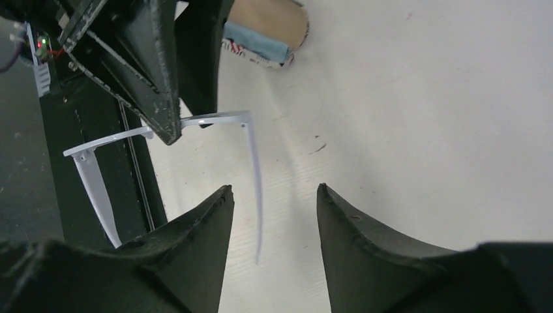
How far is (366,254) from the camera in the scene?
6.6cm

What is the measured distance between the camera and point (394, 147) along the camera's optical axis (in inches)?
13.77

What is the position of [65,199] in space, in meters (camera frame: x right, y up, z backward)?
(-0.317, -0.054, -0.422)

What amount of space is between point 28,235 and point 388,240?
545 millimetres

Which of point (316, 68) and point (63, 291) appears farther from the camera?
point (316, 68)

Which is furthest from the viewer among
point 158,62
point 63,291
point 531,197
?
point 531,197

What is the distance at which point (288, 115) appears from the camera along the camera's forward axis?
37.9 cm

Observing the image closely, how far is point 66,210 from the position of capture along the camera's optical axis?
0.419m

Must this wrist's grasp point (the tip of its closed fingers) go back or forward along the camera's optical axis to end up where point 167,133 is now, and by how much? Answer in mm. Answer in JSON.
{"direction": "forward", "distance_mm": 34}

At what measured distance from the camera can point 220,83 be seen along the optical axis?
1.319 feet

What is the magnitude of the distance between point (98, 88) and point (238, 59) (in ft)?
0.754

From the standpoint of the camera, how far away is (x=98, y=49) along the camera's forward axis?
0.545 ft

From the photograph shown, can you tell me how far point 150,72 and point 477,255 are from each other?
18.0 centimetres

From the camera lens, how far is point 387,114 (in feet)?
1.171

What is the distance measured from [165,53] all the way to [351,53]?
11.28 inches

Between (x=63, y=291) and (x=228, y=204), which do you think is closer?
(x=63, y=291)

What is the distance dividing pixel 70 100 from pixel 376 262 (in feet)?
1.748

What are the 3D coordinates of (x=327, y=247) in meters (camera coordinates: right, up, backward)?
(0.022, -0.035, -0.116)

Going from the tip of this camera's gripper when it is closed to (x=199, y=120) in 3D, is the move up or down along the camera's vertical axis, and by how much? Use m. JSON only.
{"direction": "up", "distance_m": 0.048}

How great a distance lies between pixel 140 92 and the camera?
176 mm

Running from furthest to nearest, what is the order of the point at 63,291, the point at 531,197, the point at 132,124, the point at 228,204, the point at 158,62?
the point at 132,124
the point at 531,197
the point at 158,62
the point at 228,204
the point at 63,291

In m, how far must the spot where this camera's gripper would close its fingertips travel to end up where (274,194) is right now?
0.219

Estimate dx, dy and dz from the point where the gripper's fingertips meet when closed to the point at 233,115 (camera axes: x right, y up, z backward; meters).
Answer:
(-0.030, 0.053, -0.057)

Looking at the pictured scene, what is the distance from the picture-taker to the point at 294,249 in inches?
13.93

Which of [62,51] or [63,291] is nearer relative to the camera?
[63,291]

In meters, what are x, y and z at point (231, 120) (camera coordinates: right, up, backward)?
(-0.032, 0.031, -0.205)

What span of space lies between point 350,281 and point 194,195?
1.092 ft
